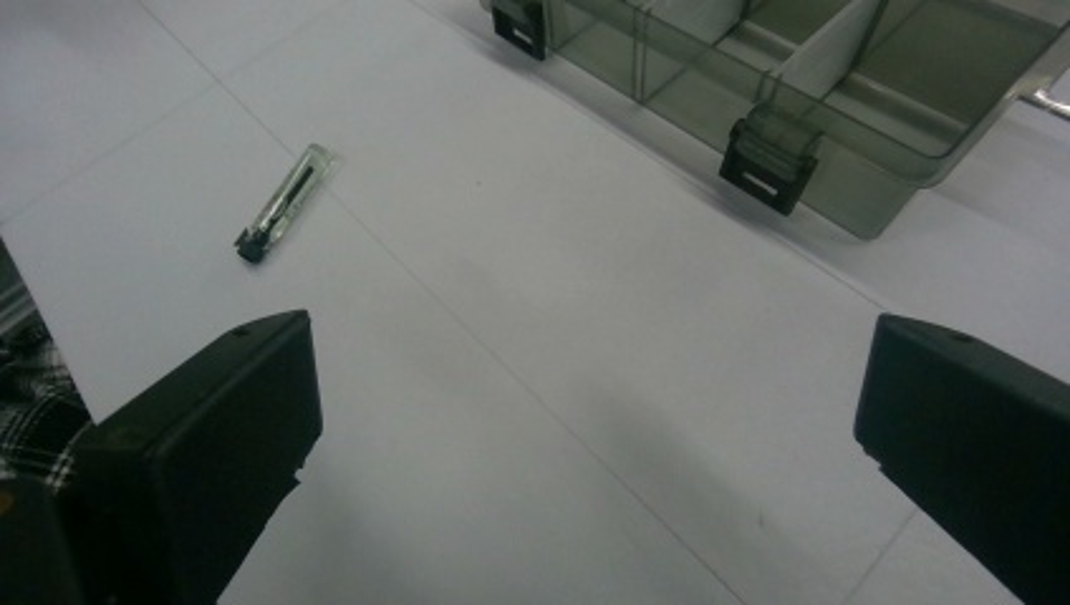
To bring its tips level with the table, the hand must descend 5.7 centimeters.
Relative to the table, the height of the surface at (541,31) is 1.8 centimeters.
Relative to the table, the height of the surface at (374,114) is 0.0 centimeters.
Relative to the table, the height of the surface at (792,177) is 2.3 centimeters.
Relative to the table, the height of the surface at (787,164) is 2.6 centimeters.
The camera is 16.1 centimeters above the table.
